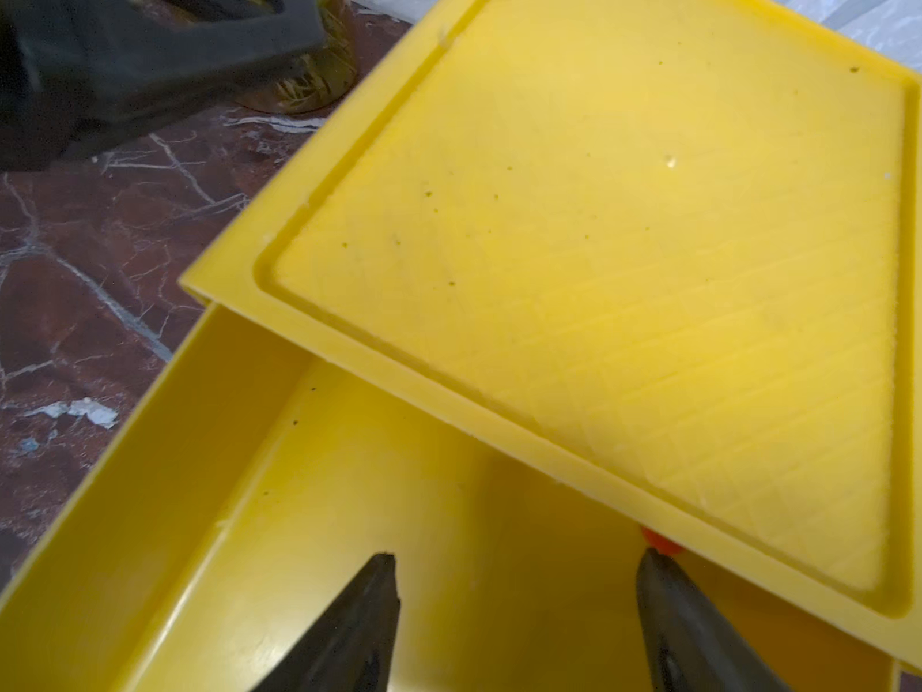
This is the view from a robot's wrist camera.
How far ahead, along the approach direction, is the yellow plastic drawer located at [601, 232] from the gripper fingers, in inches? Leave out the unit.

2.0

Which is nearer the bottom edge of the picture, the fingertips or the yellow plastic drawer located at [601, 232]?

the fingertips

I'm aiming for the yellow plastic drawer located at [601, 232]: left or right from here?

right

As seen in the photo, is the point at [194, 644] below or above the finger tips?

below

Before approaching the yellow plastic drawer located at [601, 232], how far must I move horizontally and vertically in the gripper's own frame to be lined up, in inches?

0.9 right, 2.6 up

